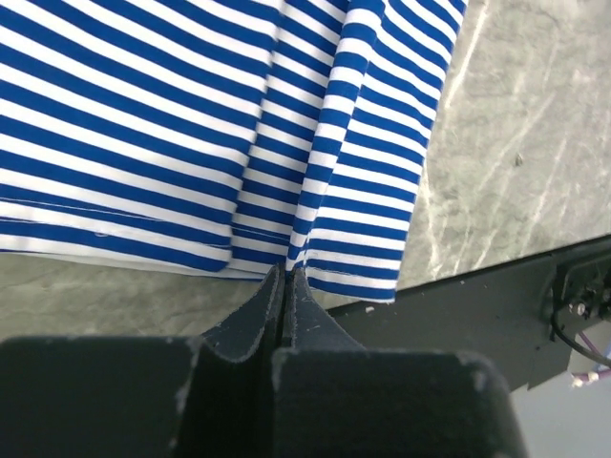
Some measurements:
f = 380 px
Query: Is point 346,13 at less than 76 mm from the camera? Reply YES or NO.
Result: NO
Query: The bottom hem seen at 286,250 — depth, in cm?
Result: 16.8 cm
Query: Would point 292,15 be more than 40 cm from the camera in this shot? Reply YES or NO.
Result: NO
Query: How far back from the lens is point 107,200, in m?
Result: 0.132 m
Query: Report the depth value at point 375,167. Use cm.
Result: 17.4 cm
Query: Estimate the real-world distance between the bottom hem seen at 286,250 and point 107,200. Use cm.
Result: 7.5 cm
